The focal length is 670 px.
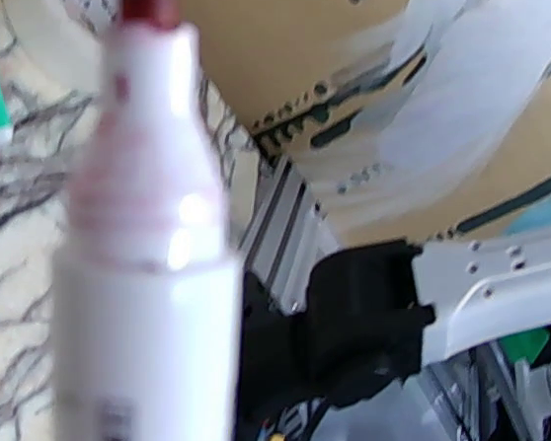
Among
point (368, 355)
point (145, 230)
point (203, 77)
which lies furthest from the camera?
point (203, 77)

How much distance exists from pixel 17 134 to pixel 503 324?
1.049ft

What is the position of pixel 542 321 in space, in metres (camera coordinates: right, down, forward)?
(0.175, 0.067, 0.392)

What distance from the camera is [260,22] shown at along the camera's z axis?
2.146ft

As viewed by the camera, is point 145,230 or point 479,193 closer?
point 145,230

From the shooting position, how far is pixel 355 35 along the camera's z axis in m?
0.647

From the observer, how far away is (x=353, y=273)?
0.393 metres

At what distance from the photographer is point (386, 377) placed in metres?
0.393

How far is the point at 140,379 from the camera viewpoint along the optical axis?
47 millimetres

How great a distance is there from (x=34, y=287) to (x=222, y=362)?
315 millimetres

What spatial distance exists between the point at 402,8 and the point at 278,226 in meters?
0.247

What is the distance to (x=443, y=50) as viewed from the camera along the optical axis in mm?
639

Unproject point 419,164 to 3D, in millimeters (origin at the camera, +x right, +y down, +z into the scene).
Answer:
(158, -58, 706)

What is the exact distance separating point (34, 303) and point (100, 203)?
1.029 feet

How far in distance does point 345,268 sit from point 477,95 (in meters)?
0.347

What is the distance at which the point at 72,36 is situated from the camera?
40.2cm

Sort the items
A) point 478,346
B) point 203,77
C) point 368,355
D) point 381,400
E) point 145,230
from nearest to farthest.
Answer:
1. point 145,230
2. point 368,355
3. point 203,77
4. point 381,400
5. point 478,346

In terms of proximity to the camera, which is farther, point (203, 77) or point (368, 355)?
point (203, 77)

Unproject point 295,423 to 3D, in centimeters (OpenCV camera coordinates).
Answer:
(2.1, 16.3, 51.1)

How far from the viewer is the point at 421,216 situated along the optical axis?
0.732 meters

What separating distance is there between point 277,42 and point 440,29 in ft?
0.561

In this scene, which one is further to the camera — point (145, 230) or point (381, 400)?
point (381, 400)

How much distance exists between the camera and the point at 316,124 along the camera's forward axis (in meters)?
0.701
